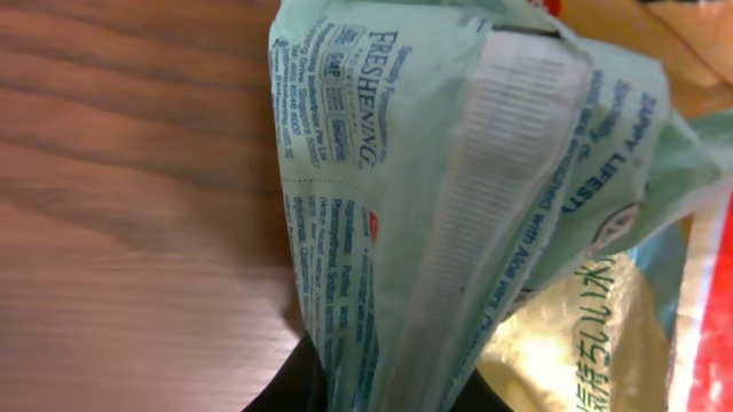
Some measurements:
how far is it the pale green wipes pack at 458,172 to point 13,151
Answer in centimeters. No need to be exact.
11 centimeters
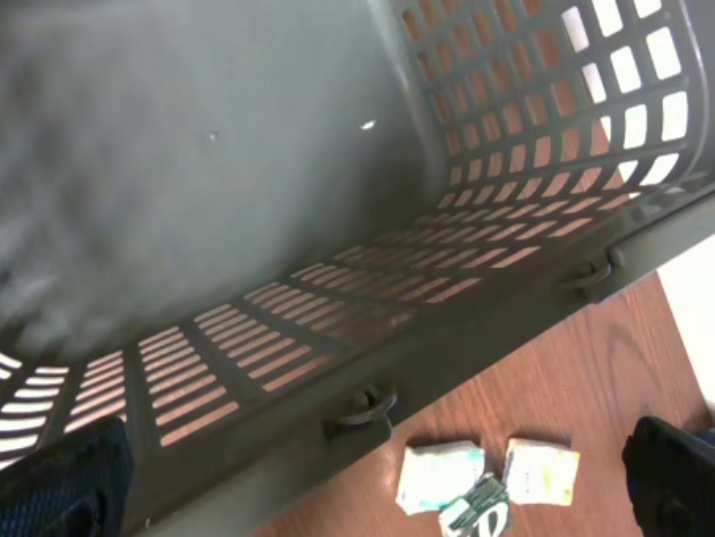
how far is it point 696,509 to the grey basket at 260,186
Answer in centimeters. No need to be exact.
36 centimeters
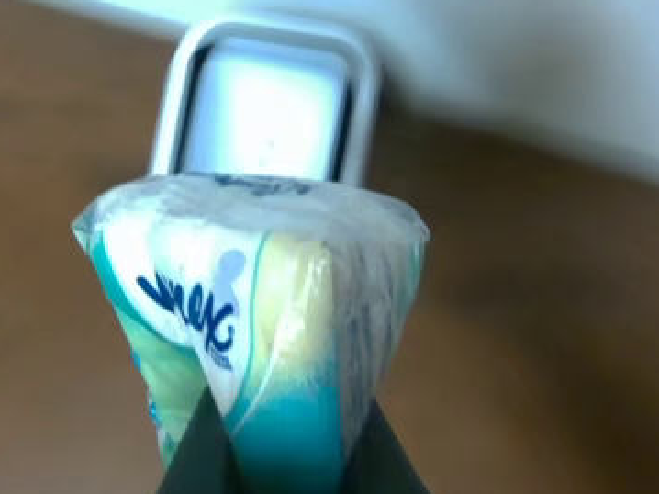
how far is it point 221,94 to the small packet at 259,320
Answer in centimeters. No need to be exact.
19 centimeters
